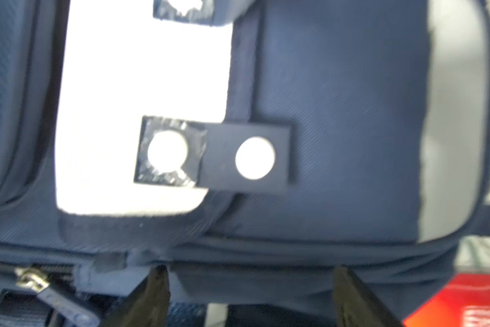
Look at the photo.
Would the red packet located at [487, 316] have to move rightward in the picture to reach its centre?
no

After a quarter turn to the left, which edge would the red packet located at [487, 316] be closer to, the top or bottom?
top

